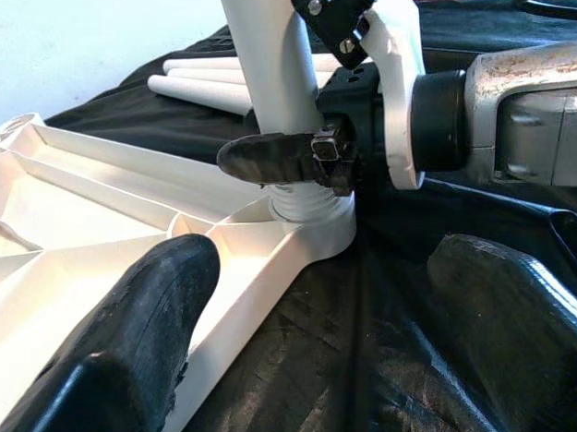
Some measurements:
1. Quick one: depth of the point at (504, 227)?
~21.4 centimeters.
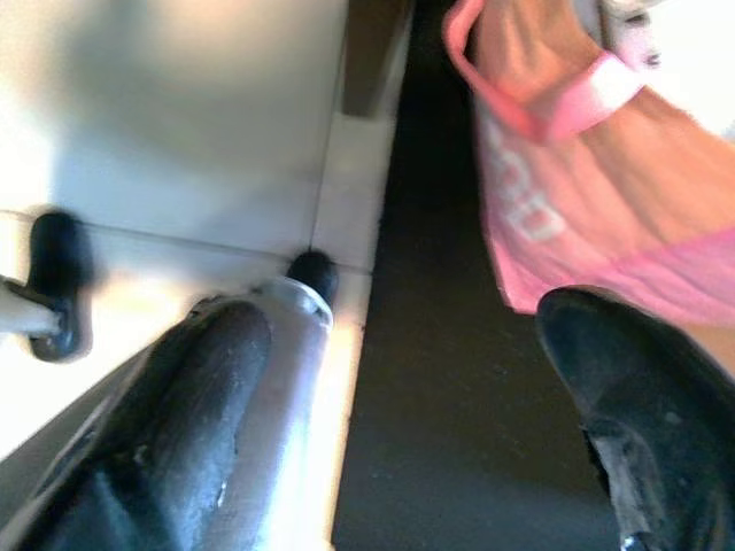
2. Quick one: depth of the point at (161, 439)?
~6.1 centimeters.
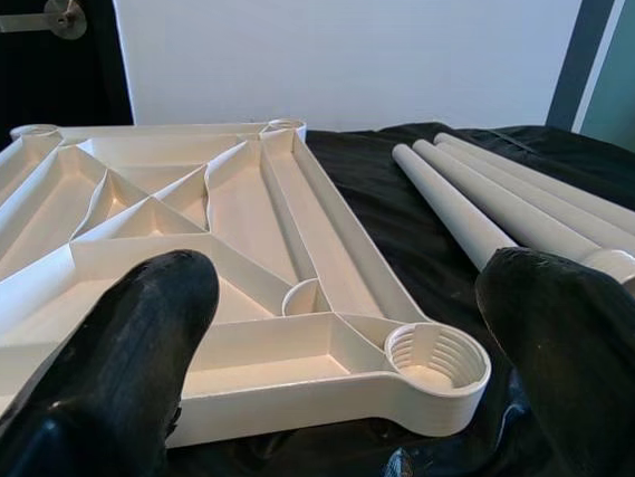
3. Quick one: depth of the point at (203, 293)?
~9.5 centimeters.
